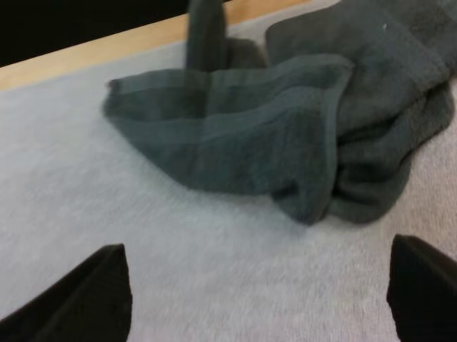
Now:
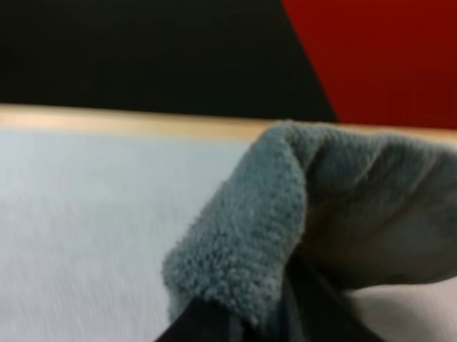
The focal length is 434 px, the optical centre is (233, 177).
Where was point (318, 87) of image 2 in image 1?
out of view
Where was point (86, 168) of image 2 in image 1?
[13, 134]
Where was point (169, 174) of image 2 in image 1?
[94, 116]
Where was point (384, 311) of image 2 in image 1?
[360, 226]
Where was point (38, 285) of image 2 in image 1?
out of view
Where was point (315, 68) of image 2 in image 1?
out of view
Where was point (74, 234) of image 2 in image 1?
[8, 214]
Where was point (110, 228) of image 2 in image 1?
[41, 198]
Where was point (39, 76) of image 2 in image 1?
out of view
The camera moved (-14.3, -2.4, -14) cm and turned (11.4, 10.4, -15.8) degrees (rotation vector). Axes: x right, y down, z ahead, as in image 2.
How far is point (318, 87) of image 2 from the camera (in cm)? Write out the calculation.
Same point in image 1: out of view, so can't triangulate
Depth by eye ≈ 93.7 cm
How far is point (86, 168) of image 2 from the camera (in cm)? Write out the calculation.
Same point in image 1: (13, 134)
Lens distortion: small
Without the rotation = (13, 134) rotated by (-11.4, -10.4, 15.8) degrees = (-81, 144)
Disparity in x = -81 − 86 = -167 px
Pixels from centre = -81 − 233 = -314 px
Depth = (focal length × move right − pixels from centre × move ahead) ÷ disparity = (434 × (-14.3) − (-314) × (-14)) ÷ (-167) = (-6206.2 − 4396) ÷ (-167) = -10602.2 ÷ (-167) = 63.5 cm
